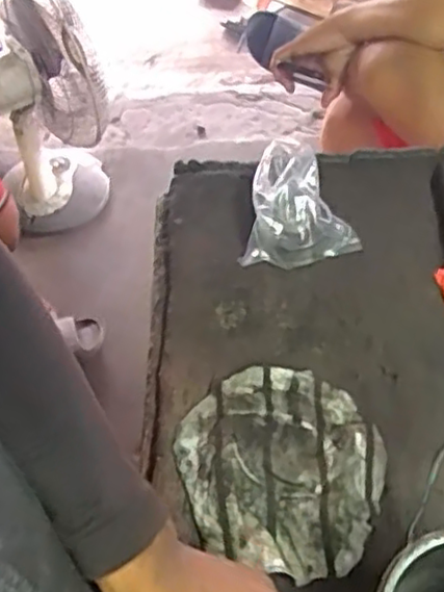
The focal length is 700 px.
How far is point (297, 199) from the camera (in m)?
0.637
